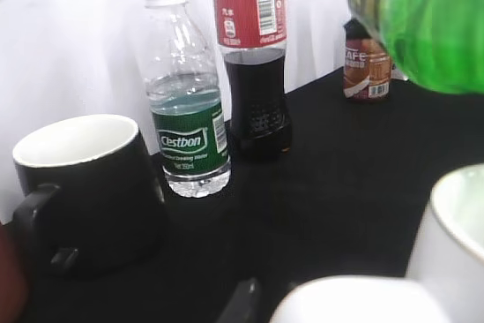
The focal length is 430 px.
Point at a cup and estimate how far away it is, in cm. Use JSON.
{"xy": [91, 214], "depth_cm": 26.1}
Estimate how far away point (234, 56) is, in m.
0.356
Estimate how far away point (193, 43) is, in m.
0.317
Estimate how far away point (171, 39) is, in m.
0.309
